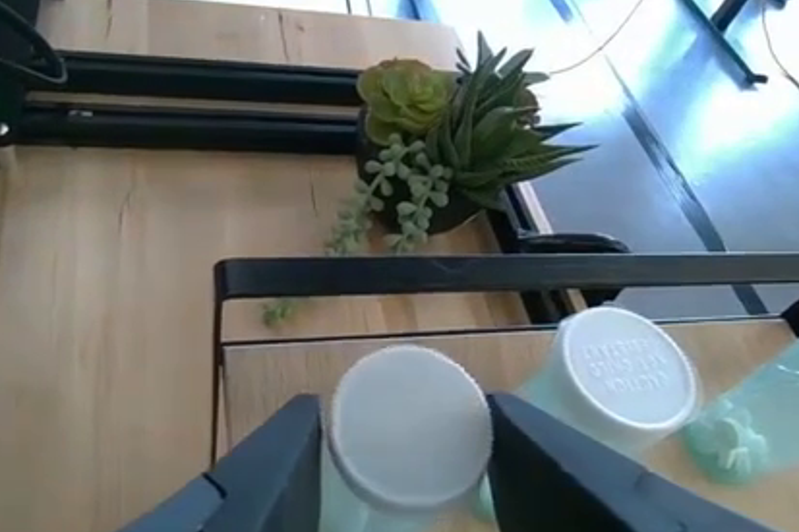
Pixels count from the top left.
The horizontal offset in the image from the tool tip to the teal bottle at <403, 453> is 0.3 centimetres to the left.
